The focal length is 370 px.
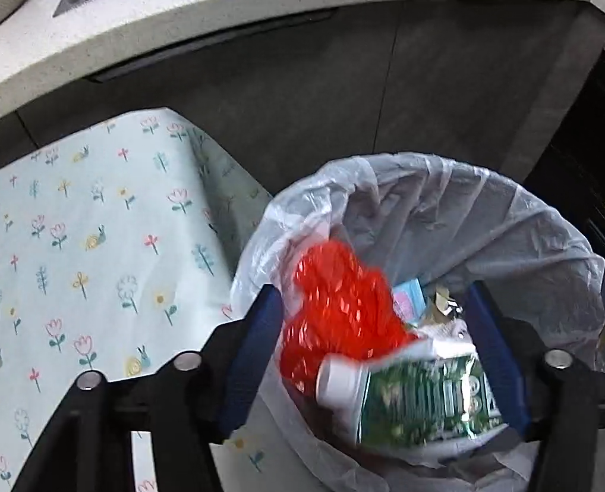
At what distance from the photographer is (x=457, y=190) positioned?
10.64 inches

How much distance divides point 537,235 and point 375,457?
20.8cm

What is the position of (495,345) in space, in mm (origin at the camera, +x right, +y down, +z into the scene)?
(49, 28, 85)

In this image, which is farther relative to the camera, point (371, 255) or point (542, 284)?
point (371, 255)

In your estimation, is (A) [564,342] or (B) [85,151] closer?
(A) [564,342]

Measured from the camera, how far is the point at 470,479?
163 mm

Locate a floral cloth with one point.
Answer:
[44,282]

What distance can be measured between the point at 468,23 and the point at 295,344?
540 mm

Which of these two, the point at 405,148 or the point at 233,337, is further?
the point at 405,148

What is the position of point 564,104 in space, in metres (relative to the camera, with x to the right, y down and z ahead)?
(0.630, -0.332, 0.672)

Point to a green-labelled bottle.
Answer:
(418, 395)

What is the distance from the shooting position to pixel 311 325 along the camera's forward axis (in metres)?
0.206

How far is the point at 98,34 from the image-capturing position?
27.3 cm

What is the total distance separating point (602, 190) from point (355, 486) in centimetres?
91.0

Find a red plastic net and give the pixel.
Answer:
[338,312]

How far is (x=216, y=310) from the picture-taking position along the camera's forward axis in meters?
0.214

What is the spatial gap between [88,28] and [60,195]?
0.570 ft

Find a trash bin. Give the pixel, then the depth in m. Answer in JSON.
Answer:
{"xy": [490, 216], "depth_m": 0.274}

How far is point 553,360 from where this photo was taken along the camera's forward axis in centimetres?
6.7

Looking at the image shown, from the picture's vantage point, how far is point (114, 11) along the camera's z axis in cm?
29.4

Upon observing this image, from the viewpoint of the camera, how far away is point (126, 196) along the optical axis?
0.258 metres
